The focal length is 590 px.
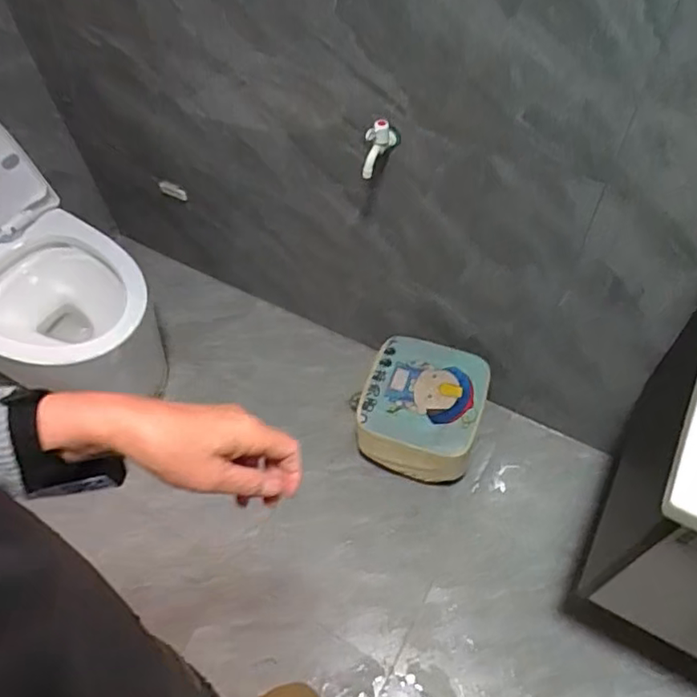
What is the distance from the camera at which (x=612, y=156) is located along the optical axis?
94.8 cm

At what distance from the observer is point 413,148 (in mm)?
1122

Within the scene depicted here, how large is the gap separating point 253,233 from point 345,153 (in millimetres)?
469

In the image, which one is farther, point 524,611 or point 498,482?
point 498,482

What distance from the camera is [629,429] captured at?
122.7 centimetres

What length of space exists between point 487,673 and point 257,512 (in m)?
0.605

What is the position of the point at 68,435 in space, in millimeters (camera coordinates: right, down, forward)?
(-177, 55, 376)

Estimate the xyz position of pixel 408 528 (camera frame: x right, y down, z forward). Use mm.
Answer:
(142, 423, 1392)

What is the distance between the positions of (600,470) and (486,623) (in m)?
0.463

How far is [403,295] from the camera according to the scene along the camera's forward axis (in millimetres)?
1447

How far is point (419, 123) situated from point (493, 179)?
0.177 m

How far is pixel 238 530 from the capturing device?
1.385 meters

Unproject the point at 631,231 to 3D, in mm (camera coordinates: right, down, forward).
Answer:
(477, -197, 972)

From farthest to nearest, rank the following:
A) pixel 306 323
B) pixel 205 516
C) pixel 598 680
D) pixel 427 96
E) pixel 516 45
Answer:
pixel 306 323, pixel 205 516, pixel 598 680, pixel 427 96, pixel 516 45

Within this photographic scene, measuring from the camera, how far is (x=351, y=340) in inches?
65.49

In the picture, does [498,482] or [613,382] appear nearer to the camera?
[613,382]

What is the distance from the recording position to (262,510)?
1395 mm

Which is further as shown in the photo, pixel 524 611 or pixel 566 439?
pixel 566 439

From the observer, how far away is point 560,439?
1.507 m

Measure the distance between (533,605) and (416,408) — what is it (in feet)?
1.626

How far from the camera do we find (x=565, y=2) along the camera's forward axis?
0.817 m

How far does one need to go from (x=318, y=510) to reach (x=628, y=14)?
114.3cm

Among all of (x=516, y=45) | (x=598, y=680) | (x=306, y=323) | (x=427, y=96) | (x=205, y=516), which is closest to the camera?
(x=516, y=45)
